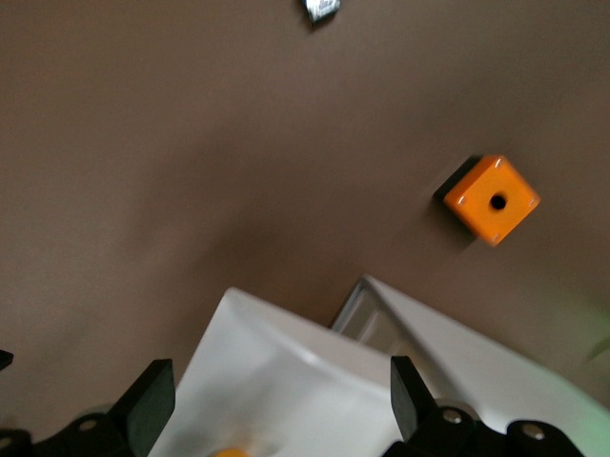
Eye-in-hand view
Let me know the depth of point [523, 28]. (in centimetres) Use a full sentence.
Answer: Looking through the camera, point [523, 28] is about 44.2 centimetres away.
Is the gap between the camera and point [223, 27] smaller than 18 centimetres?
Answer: no
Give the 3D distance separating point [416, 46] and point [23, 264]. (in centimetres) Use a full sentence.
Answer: The direct distance between point [416, 46] and point [23, 264] works out to 55.1 centimetres.
